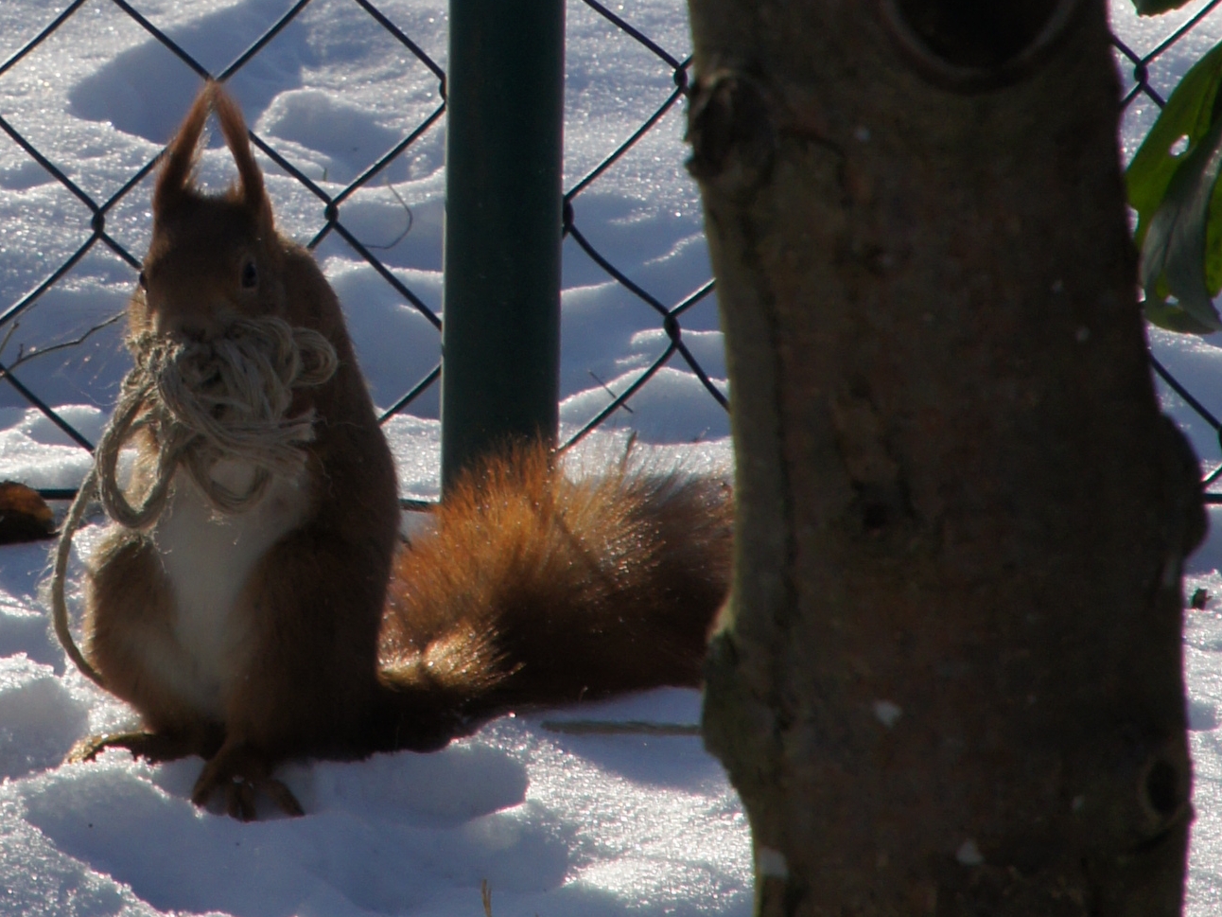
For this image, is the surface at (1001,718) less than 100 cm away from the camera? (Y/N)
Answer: Y
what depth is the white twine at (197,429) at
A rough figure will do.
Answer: 79 cm
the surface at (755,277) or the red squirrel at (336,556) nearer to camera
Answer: The surface at (755,277)
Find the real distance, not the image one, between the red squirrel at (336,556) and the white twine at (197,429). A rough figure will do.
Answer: 7 cm
